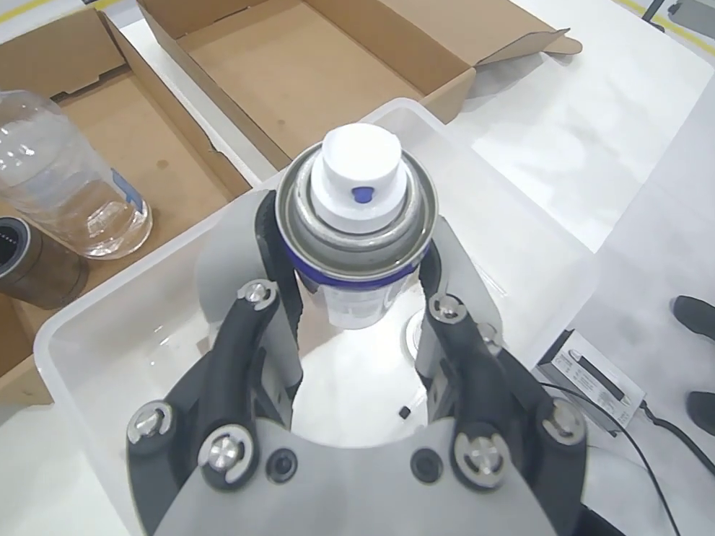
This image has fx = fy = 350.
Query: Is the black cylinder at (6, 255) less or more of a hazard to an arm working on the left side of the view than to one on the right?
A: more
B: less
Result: A: more
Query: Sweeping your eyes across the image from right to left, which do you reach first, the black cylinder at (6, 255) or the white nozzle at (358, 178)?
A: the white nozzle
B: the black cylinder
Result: A: the white nozzle
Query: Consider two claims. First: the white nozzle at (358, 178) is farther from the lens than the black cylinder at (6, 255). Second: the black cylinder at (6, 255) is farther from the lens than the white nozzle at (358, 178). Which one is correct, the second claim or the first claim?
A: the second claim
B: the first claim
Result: A: the second claim
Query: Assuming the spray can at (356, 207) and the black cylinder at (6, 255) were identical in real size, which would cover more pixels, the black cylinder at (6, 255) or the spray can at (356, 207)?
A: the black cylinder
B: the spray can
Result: B: the spray can
